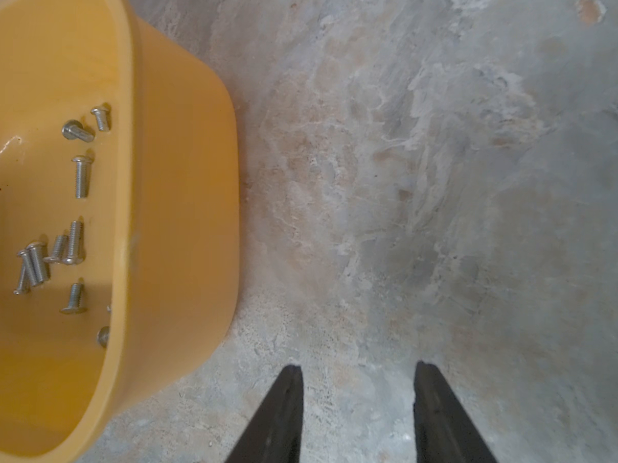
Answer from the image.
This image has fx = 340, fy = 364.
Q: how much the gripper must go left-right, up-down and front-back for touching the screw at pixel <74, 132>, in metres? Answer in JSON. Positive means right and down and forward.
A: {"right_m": -0.17, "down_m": -0.02, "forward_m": 0.14}
